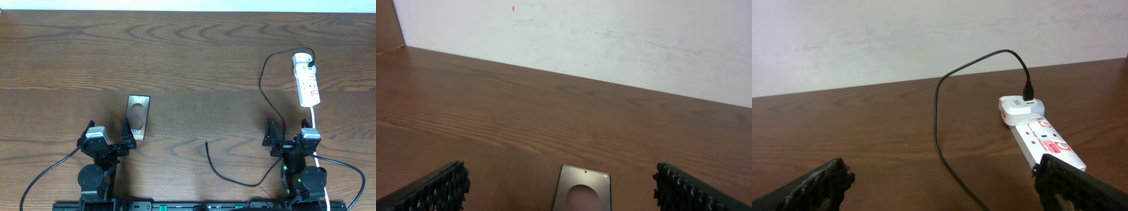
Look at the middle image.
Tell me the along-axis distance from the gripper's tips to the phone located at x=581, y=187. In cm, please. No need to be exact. Ignoring sideways offset, the phone located at x=581, y=187 is ahead of the fingertips along the tool axis by 13 cm.
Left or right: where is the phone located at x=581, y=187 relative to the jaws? Aligning the TCP with the phone located at x=581, y=187 requires a shift to the right.
